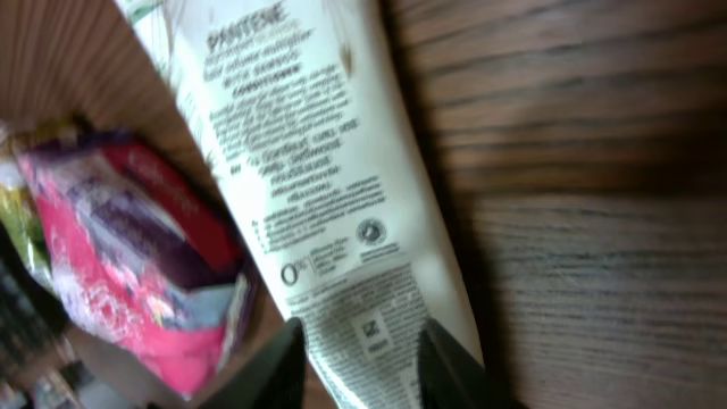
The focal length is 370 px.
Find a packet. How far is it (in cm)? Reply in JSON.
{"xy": [152, 277], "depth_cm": 16.0}
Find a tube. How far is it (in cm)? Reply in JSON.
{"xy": [274, 67], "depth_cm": 9.2}
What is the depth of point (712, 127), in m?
0.077
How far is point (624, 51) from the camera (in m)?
0.080
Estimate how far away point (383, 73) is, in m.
0.095
